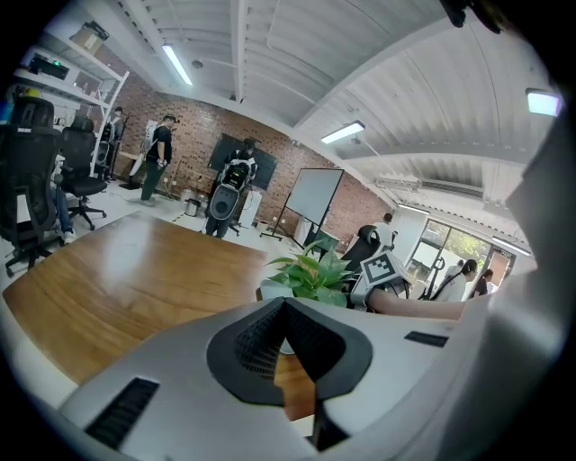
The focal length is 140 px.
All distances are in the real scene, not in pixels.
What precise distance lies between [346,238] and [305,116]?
12.528 feet

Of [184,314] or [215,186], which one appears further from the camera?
[215,186]

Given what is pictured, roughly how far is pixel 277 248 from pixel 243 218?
1031 millimetres

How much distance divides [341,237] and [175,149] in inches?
211.03

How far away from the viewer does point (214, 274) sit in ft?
1.20

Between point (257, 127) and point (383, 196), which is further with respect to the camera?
point (383, 196)

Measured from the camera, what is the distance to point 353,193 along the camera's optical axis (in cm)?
409.2

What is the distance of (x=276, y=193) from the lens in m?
3.47

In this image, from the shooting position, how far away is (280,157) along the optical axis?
3201 millimetres

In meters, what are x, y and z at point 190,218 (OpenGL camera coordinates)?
(-1.826, 0.192, -2.267)

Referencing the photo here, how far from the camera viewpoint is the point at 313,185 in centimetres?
230.3

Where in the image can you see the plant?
(310,269)

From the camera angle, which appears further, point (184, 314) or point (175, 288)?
point (175, 288)

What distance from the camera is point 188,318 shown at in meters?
0.21

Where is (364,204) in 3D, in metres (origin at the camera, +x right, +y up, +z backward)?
(2.756, 0.833, -4.369)

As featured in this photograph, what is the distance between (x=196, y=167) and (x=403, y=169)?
5160 mm

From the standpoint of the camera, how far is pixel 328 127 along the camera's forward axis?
8.684ft

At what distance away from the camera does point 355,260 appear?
3.756 feet
